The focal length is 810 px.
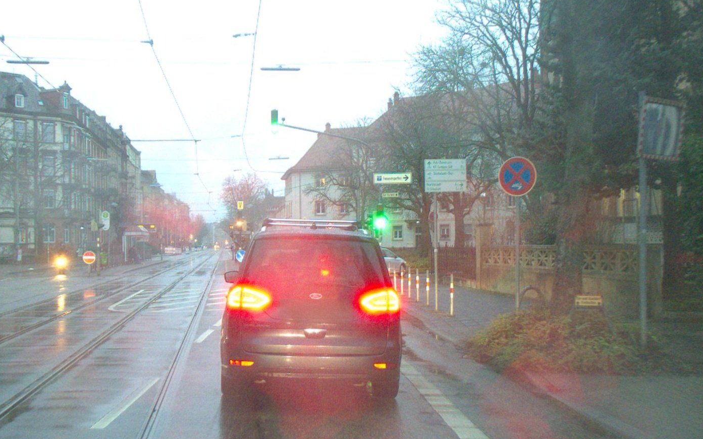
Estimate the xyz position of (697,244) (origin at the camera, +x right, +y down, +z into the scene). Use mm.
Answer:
(5710, 390, 13688)

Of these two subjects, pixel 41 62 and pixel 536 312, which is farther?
pixel 41 62

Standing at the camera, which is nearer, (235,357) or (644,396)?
(235,357)

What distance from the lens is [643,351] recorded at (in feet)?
34.0

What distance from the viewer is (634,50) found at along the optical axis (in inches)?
708

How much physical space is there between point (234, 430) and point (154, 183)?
3671 centimetres

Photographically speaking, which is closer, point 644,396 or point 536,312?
point 644,396

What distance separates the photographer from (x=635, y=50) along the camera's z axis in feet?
50.7

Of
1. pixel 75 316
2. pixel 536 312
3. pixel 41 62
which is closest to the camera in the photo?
pixel 536 312

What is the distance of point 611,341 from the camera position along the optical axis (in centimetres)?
1063

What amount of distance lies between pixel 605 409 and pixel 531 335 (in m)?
2.67

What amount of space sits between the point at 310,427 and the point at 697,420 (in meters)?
3.60

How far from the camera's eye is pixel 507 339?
1144 centimetres

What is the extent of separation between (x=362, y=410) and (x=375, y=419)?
0.15 meters

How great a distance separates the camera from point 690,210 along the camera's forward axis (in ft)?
45.4

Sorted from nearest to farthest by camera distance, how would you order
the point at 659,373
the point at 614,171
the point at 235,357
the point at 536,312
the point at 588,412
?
the point at 235,357, the point at 588,412, the point at 659,373, the point at 536,312, the point at 614,171

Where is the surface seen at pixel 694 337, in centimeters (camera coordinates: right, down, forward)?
(544, 180, 1315)

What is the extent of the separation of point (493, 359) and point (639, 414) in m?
3.88

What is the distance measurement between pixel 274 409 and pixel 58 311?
36.6 m

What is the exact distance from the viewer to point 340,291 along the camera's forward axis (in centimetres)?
752

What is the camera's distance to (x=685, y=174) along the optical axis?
13.7 m

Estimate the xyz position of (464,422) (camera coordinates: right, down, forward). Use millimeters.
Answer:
(1051, 1809, 7606)

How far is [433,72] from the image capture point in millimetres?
39870
